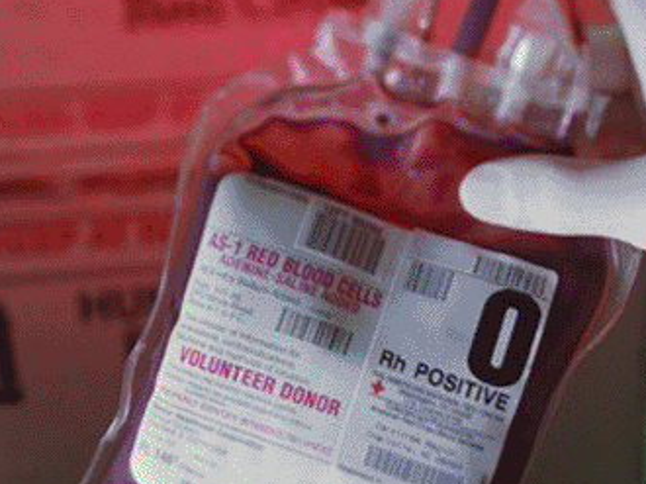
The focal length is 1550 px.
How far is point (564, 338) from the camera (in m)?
0.440
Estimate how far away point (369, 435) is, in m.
0.439
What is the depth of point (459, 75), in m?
0.446
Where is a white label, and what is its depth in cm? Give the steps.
Location: (339, 383)
Edges: (183, 304), (496, 461)
Span in pixels = √((496 − 183)² + (461 − 304)²) = 350 px
Real span ≈ 9.9 cm
Distance from the camera = focal length × real span / span in pixels = 1550 × 9.9 / 350 = 43.8 cm
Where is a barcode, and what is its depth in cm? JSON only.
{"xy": [414, 471], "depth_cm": 44.0}
